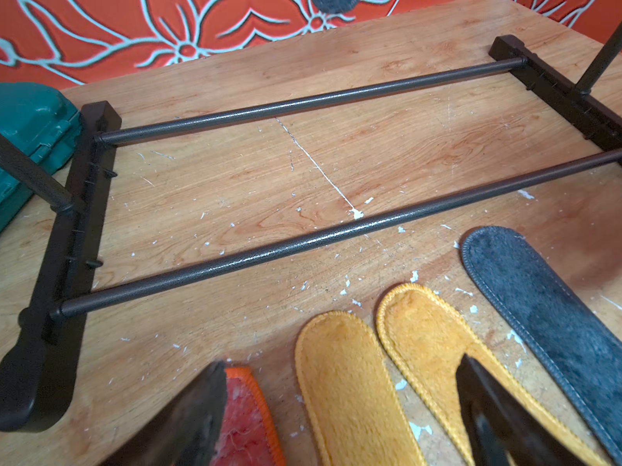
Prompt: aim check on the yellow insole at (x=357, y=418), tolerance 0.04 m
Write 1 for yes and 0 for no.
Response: 0

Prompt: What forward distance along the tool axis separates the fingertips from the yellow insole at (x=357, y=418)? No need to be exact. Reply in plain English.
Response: Looks like 0.03 m.

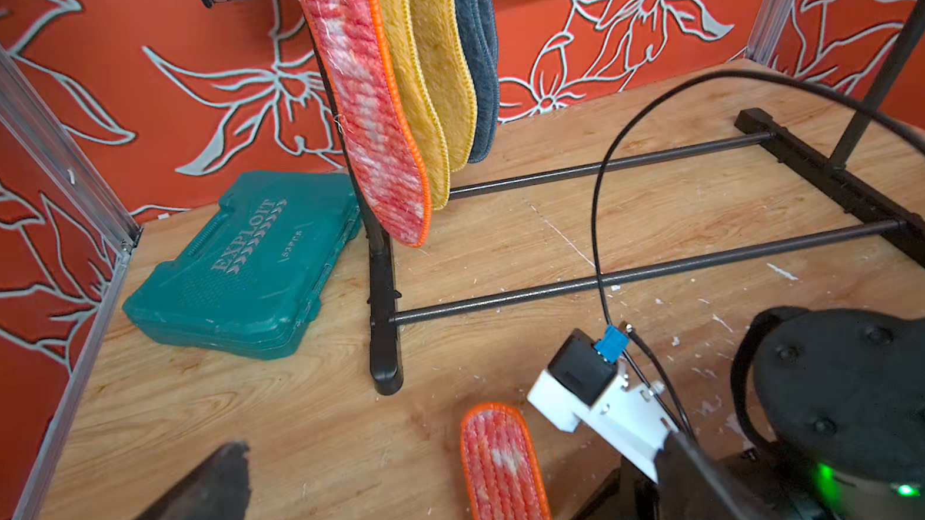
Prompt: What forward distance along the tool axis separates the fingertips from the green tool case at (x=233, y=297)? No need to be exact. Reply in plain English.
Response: Looks like 0.27 m.

